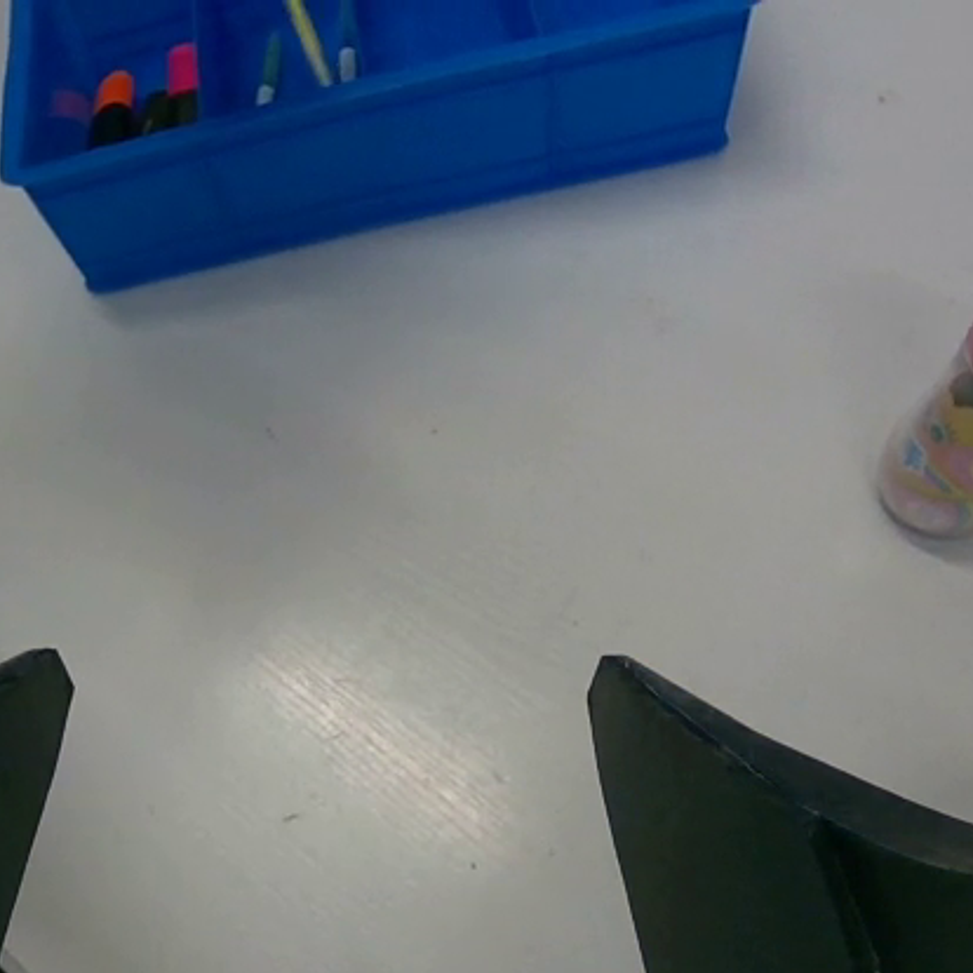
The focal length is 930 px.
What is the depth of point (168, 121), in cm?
50.1
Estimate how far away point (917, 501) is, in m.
0.338
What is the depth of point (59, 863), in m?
0.368
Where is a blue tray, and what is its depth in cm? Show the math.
Location: (482, 99)
Endpoints: (3, 145), (720, 145)
Size in pixels = 720 − 3 = 717 px
Real size ≈ 34.3 cm
Depth = focal length × real size ÷ size in pixels = 930 × 34.3 ÷ 717 = 44.5 cm
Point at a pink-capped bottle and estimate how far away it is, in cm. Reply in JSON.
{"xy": [962, 459], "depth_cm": 30.8}
